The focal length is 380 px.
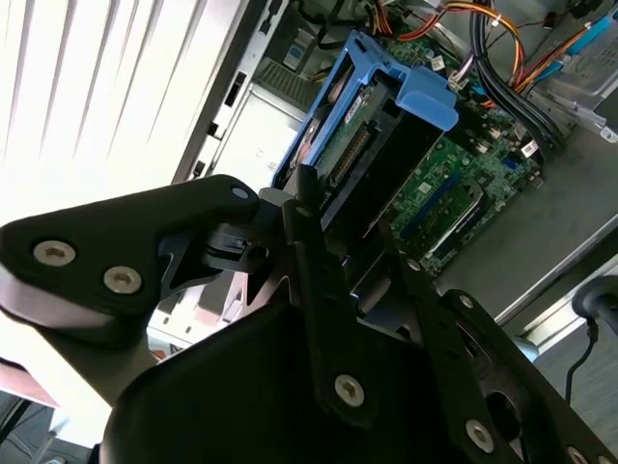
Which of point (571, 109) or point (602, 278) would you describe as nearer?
point (571, 109)

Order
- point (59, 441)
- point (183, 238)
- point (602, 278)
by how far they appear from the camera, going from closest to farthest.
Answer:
point (183, 238) → point (602, 278) → point (59, 441)

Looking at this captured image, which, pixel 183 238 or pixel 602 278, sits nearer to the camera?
pixel 183 238

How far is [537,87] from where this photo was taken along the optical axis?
35.9 centimetres

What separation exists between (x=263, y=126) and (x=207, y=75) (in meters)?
0.18

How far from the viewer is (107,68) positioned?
1.417ft

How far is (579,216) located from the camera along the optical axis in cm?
37.1

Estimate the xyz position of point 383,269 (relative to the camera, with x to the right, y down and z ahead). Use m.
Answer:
(0.025, 0.013, 0.127)

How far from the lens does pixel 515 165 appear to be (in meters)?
0.44

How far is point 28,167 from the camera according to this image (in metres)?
0.50

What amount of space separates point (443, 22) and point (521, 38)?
0.09 m

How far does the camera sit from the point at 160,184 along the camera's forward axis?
1.662 feet

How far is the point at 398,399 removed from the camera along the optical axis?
75 millimetres

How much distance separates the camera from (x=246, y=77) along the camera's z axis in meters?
0.27

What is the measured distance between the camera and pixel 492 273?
0.44 meters

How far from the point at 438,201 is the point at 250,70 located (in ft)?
0.94

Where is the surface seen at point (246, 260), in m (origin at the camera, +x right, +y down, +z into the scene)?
(-0.018, 0.009, 0.113)

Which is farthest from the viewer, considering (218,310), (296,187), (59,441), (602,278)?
(59,441)

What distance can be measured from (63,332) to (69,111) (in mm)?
494

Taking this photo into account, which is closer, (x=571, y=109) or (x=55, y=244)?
(x=55, y=244)

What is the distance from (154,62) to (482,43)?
0.34m

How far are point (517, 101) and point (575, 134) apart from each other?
137 millimetres

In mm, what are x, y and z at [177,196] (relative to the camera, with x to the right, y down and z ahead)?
(-33, -8, 96)
